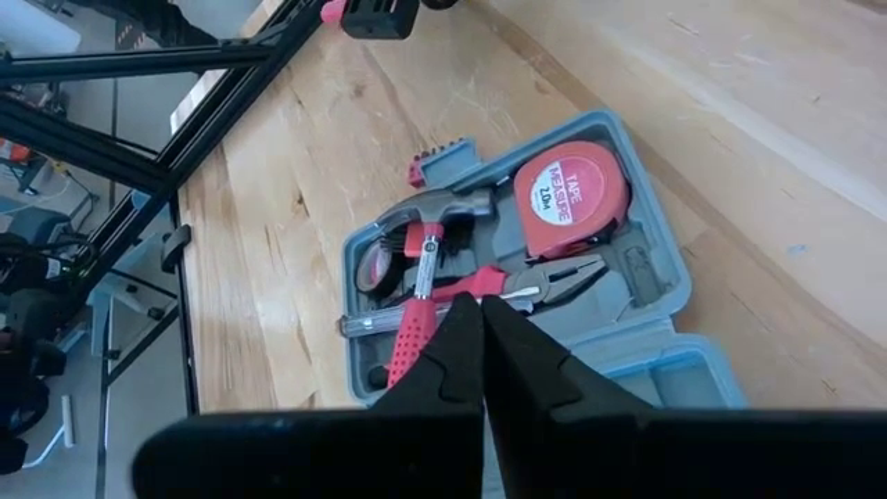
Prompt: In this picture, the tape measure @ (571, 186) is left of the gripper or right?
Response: Right, judging by the image.

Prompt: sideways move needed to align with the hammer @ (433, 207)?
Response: Roughly 1.6 cm left for the hammer @ (433, 207).

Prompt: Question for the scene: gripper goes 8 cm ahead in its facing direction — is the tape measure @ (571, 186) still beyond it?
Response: yes

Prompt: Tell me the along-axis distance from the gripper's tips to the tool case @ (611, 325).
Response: Estimated 8.7 cm.

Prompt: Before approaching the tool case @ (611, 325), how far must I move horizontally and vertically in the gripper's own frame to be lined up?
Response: The gripper should go 6.8 cm right and 5.0 cm down.

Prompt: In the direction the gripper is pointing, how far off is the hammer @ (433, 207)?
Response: Roughly 17.7 cm ahead of the tips.

